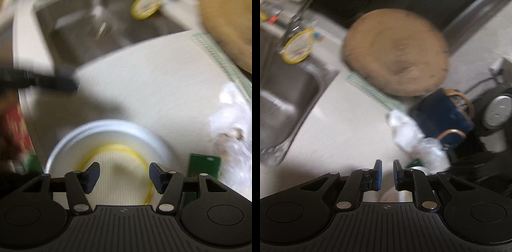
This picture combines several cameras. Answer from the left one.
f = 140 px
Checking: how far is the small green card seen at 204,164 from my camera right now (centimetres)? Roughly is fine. The distance between the lens and the small green card seen at 204,164 is 22 cm.
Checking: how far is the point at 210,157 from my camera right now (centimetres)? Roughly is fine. The distance between the lens and the point at 210,157 is 22 cm.
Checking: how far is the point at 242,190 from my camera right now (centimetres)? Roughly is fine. The distance between the lens and the point at 242,190 is 19 cm.
